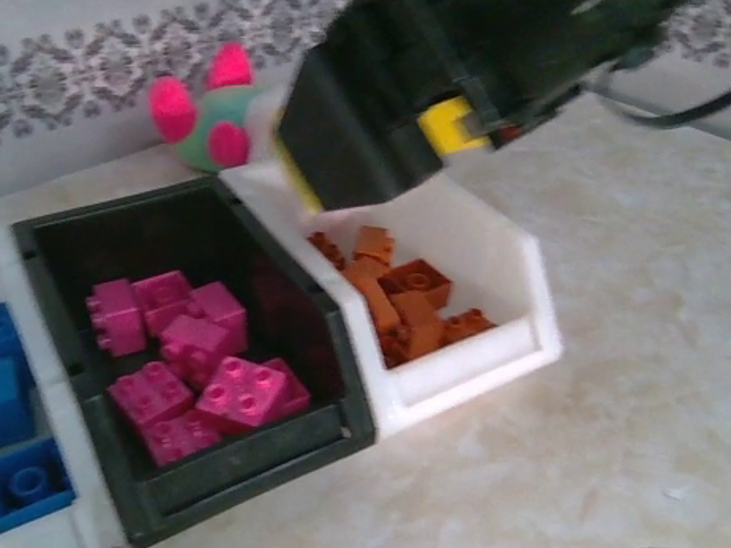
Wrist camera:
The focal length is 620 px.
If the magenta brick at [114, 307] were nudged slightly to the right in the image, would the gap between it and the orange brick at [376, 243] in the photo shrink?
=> Yes.
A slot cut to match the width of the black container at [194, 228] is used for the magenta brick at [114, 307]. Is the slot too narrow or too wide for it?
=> Too wide.
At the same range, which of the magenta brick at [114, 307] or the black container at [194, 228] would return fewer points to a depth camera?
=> The magenta brick.
